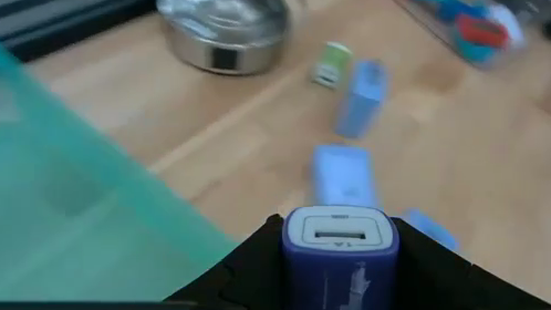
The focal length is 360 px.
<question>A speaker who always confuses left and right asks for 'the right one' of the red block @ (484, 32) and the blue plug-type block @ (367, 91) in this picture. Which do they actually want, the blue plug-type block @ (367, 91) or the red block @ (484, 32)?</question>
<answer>The blue plug-type block.</answer>
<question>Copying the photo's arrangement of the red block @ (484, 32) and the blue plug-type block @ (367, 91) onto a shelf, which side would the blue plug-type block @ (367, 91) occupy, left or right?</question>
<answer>Left.</answer>
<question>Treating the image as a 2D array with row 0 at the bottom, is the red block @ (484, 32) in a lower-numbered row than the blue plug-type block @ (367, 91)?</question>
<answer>No.</answer>
